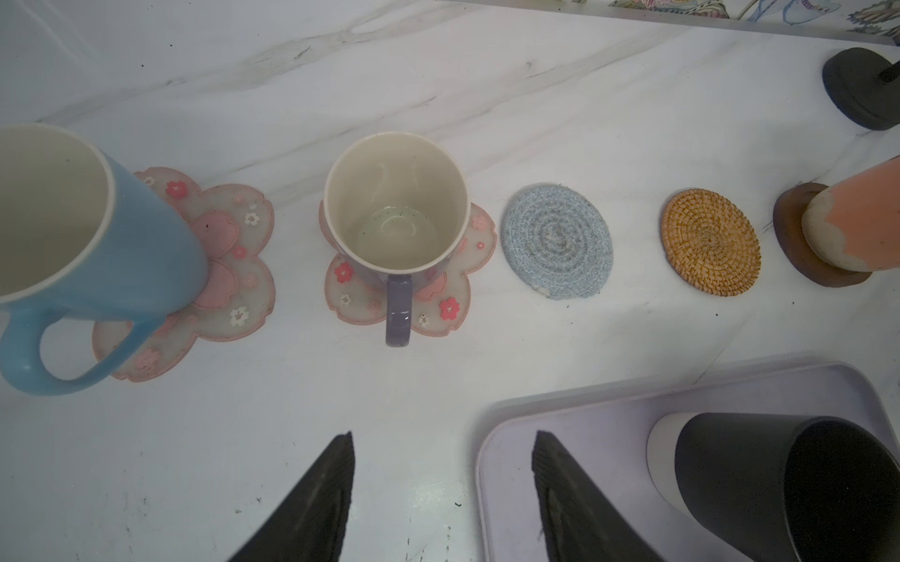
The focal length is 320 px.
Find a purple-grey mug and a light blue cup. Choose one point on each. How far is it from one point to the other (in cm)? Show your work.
Purple-grey mug: at (398, 207), depth: about 27.1 cm
Light blue cup: at (101, 254), depth: about 14.4 cm
Offset in the image plane: about 12.5 cm
Depth offset = 27.1 - 14.4 = 12.7 cm
Total distance = sqrt(offset in the image plane^2 + depth offset^2) = sqrt(12.5^2 + 12.7^2) = 17.8 cm
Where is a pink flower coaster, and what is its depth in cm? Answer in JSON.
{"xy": [229, 213], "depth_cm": 25.8}
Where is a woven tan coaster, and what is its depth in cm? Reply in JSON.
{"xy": [710, 242], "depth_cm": 31.7}
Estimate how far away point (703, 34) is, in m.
0.407
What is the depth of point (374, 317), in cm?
25.4
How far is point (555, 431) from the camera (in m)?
0.248
